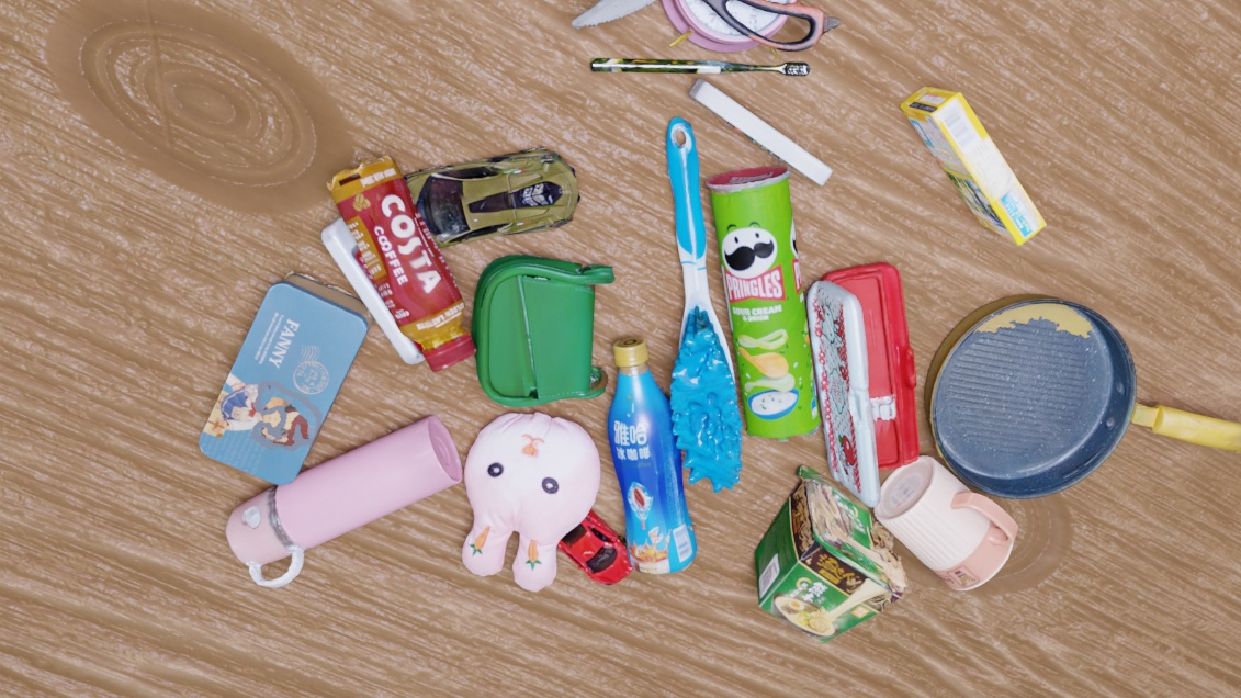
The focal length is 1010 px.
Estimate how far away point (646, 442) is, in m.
0.877
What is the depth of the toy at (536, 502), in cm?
90.2
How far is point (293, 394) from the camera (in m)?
0.825
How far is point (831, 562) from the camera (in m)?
0.886
